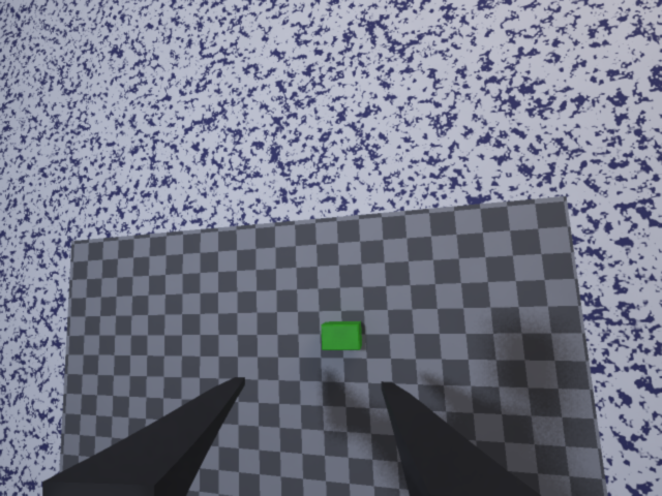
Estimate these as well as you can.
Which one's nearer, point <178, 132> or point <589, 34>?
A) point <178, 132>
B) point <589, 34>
B
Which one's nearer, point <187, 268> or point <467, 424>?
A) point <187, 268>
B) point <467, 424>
B
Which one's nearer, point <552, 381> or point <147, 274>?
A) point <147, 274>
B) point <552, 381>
B
